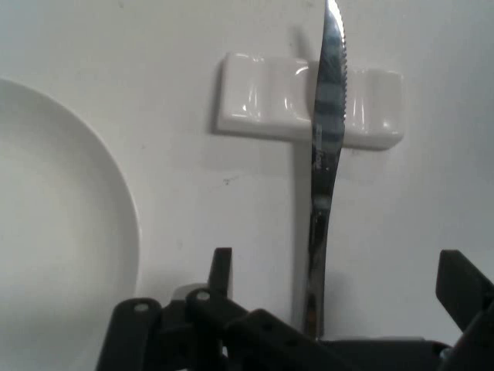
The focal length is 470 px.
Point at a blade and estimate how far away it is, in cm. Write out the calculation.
Position in the image: (328, 124)
Endpoints: (311, 168), (336, 169)
Size in the image = sqrt((336 - 311)**2 + (169 - 168)**2) = 25 px
Actual size ~ 1.3 cm
Distance = focal length * actual size / size in the image = 470 * 1.3 / 25 = 24.4 cm
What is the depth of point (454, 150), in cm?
26.5
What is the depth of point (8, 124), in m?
0.236
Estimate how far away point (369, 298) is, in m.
0.250
